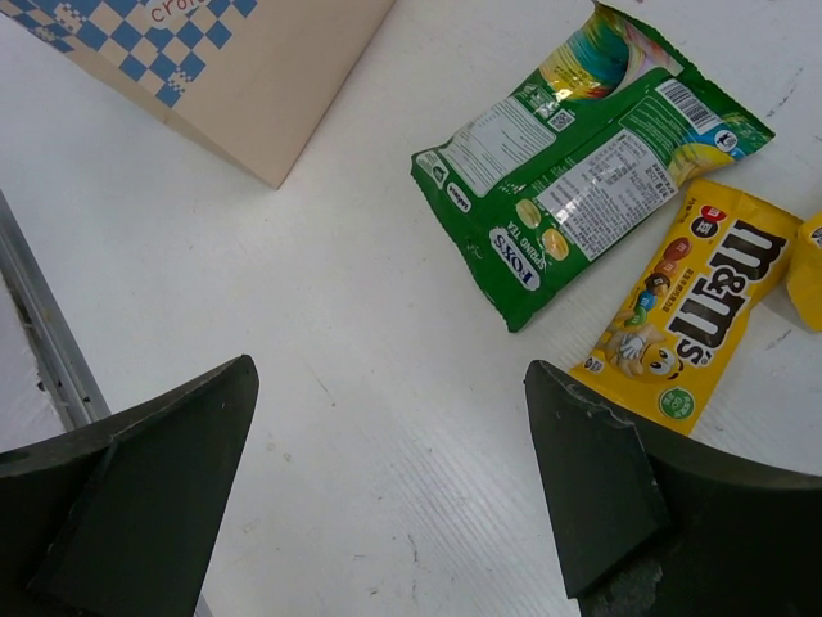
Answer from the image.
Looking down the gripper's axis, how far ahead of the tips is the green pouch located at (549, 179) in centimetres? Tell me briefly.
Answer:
Around 16.0 cm forward.
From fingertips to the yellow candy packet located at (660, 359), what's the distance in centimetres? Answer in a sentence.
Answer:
I estimate 17.3 cm.
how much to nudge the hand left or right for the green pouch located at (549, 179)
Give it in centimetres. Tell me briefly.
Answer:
From here, 8.4 cm right.
